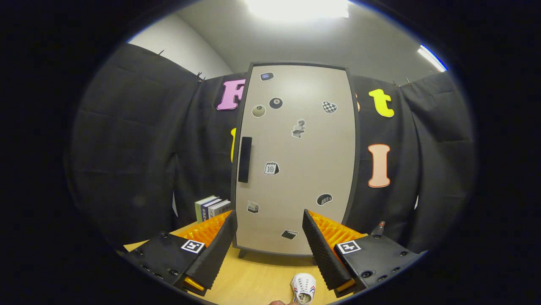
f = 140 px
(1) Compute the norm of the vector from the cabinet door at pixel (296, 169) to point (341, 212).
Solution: 21.1 centimetres
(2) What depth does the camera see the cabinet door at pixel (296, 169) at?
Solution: 38.6 centimetres
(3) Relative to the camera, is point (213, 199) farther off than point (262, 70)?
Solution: Yes
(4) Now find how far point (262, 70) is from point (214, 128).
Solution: 63.0 centimetres
